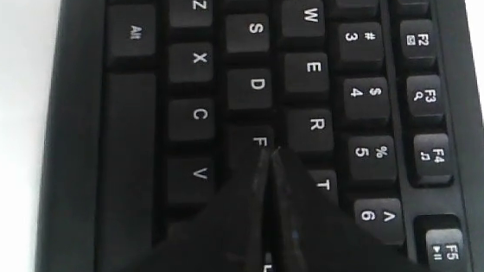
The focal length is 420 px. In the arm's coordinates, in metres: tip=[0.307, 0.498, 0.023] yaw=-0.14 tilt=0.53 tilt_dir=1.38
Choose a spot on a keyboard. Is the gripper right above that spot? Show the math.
Keyboard: at (248, 31)
Spot straight below the gripper: (266, 196)
Error right in the image ~ -0.008 m
Error up in the image ~ 0.053 m
Image right, in the arm's axes = (cos(yaw), sin(yaw)) = (cos(-0.14), sin(-0.14)) = (0.990, -0.140)
Image up, in the arm's axes = (-sin(yaw), cos(yaw)) = (0.140, 0.990)
Move = error right * image right + error up * image up = -0.008 * (0.990, -0.140) + 0.053 * (0.140, 0.990) = (0.000, 0.054) m
Target = tip + move = (0.307, 0.498) + (0.000, 0.054) = (0.307, 0.552) m
Length of the move = sqrt(0.000**2 + 0.054**2) = 0.054 m
Lined up (within 0.02 m)? 0.054 >= 0.02, so no
